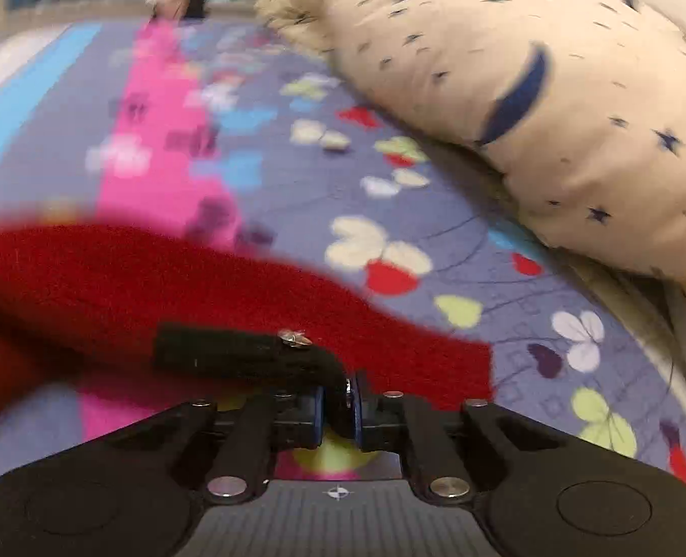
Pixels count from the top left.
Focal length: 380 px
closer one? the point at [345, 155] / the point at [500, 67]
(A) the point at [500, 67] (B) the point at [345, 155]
A
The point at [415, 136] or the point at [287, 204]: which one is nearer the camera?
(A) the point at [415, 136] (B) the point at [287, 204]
B
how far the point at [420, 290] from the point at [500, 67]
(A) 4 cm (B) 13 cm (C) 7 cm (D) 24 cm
D
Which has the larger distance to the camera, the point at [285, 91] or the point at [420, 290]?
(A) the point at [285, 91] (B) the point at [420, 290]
A
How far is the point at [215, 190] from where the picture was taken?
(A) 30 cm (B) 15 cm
A
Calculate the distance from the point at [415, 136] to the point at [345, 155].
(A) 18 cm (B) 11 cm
A
